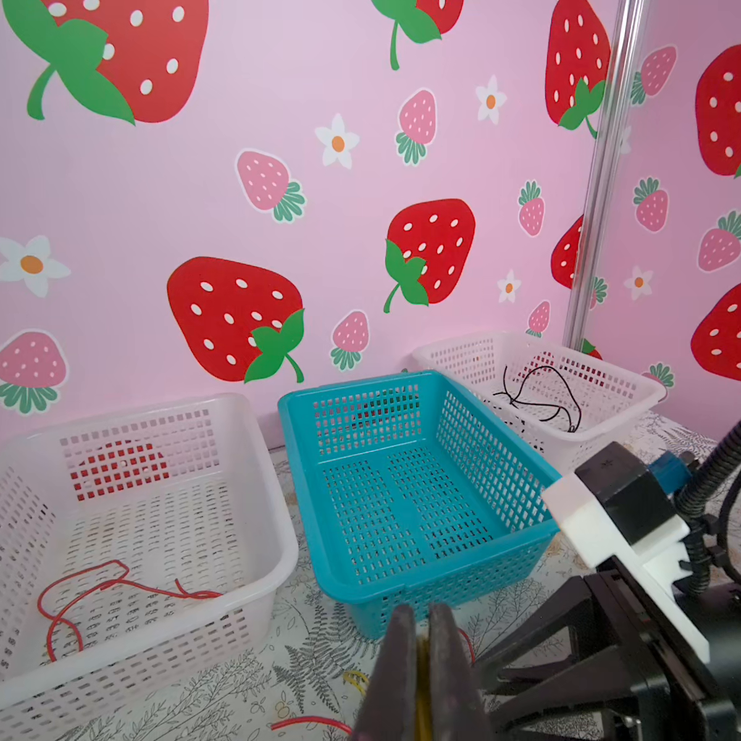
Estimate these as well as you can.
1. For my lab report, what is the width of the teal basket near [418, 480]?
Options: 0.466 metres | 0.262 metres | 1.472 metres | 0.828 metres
0.262 metres
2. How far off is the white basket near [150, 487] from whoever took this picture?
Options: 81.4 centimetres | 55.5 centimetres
55.5 centimetres
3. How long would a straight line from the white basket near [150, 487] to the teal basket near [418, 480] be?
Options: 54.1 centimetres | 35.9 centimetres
35.9 centimetres
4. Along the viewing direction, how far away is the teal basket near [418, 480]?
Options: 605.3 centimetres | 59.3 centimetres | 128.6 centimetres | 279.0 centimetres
59.3 centimetres
